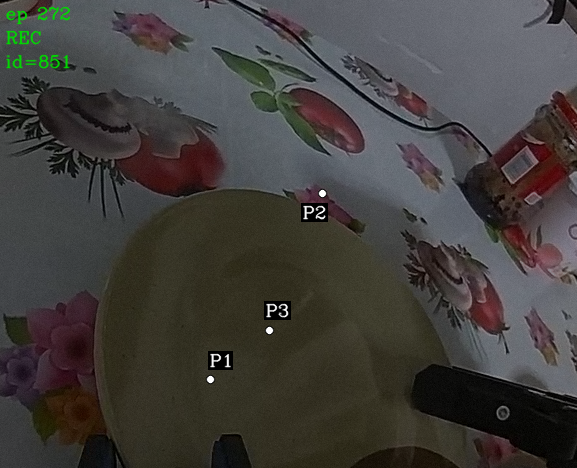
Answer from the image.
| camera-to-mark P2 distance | 12.0 inches |
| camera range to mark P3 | 6.6 inches |
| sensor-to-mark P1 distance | 5.6 inches |
